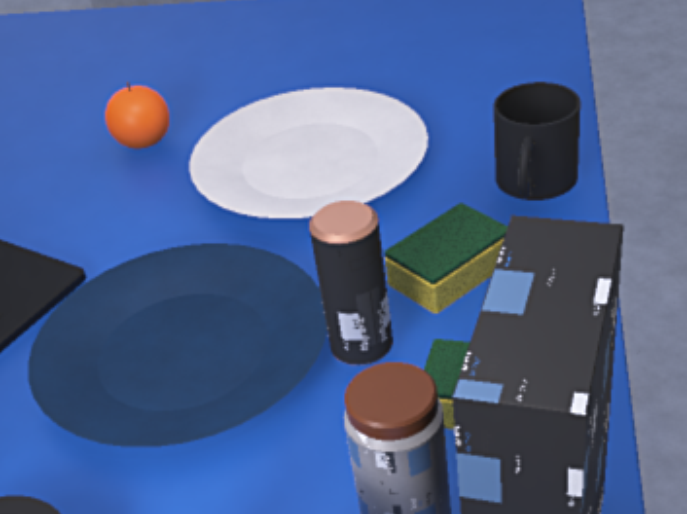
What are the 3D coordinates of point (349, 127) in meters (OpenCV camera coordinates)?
(0.007, -0.140, 1.158)

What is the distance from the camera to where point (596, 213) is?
986 millimetres

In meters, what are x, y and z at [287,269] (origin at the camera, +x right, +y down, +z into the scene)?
(-0.051, 0.012, 0.945)

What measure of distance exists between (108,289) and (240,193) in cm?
18.1

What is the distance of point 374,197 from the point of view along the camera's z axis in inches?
40.12

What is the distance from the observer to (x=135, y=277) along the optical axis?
3.182 ft

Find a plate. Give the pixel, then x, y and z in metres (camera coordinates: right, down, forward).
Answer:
(178, 345), at (-0.143, 0.077, 0.902)

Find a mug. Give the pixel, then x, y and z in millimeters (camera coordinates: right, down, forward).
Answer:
(536, 146), at (180, -102, 978)

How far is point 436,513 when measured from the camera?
0.668 metres

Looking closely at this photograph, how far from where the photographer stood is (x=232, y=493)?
76.6 centimetres

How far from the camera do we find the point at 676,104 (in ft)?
8.043

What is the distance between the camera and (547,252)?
0.568 metres

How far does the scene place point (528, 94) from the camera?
1.033 metres

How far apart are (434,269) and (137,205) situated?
364mm
